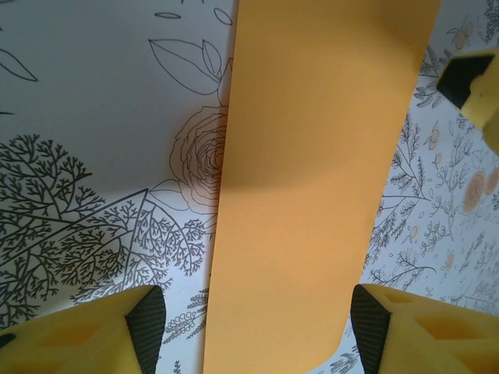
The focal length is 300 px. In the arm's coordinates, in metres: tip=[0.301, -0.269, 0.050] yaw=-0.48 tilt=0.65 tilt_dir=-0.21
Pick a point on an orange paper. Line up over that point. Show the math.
Orange paper: pixel (326, 69)
Where the gripper would land: (206, 254)
Gap right in the image ≈ 0.059 m
Gap up in the image ≈ 0.070 m
Image right, in the arm's axes = (cos(yaw), sin(yaw)) = (cos(-0.48), sin(-0.48)) = (0.887, -0.462)
Image up, in the arm's axes = (-sin(yaw), cos(yaw)) = (0.462, 0.887)
Move = gap right × image right + gap up × image up = 0.059 × (0.887, -0.462) + 0.070 × (0.462, 0.887) = (0.085, 0.035) m
Goal = tip + move = (0.301, -0.269) + (0.085, 0.035) = (0.386, -0.234) m
Length of the move = √(0.085² + 0.035²) = 0.092 m
Lined up already (within 0.02 m)? 0.092 ≥ 0.02, so no
